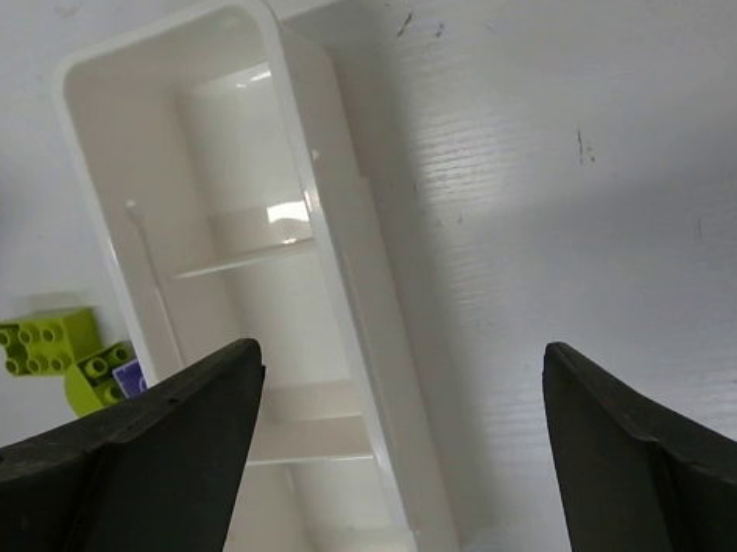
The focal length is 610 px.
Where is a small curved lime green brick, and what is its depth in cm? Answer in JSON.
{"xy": [41, 343], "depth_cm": 31.8}
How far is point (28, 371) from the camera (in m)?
0.33
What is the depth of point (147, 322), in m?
0.25
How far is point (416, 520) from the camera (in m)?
0.24
